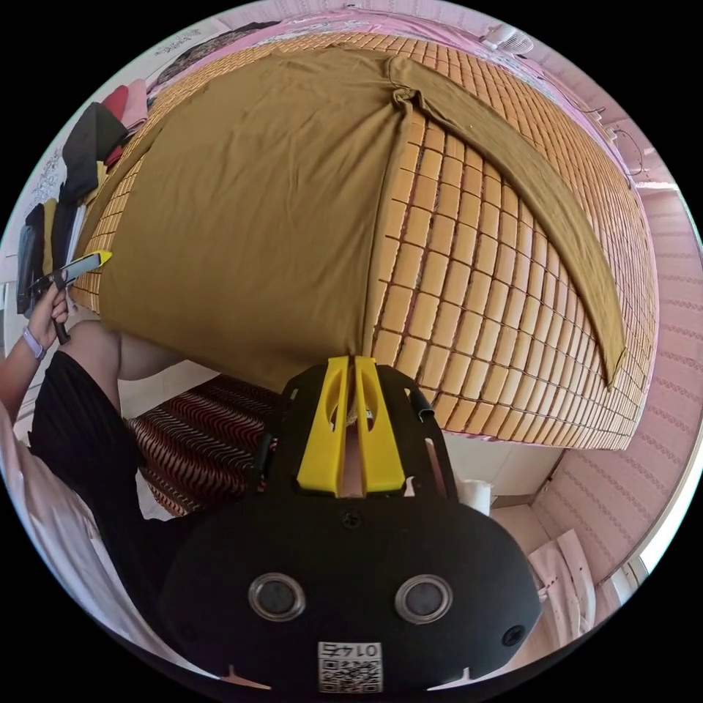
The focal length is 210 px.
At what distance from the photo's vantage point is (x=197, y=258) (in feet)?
0.554

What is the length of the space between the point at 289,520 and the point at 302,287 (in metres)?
0.163

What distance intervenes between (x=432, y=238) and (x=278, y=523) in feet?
0.682

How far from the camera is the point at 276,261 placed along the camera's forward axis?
16.4cm

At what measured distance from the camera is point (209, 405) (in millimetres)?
404

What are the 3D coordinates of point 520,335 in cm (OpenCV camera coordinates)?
(17.3, -2.2, 16.5)

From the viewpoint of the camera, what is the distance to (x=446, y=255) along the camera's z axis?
6.23 inches

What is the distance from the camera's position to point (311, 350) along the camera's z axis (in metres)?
0.177

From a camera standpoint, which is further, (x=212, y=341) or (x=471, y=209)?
(x=212, y=341)

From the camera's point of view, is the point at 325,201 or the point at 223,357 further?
the point at 223,357

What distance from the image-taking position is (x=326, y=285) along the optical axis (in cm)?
16.4

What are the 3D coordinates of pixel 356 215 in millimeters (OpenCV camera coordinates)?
(6, -120, 151)

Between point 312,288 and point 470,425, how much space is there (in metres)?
0.204

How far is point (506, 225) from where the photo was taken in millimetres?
144

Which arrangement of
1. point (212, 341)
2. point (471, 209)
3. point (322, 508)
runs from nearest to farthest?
1. point (322, 508)
2. point (471, 209)
3. point (212, 341)

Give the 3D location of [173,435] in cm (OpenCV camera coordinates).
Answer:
(-33.3, 14.7, 28.4)

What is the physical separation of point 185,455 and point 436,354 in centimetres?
40.0

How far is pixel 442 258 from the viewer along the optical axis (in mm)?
157

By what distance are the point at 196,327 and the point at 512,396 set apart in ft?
1.140

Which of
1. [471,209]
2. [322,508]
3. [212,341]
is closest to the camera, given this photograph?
[322,508]

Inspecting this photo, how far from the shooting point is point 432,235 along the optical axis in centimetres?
15.5

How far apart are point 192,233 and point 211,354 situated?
139mm
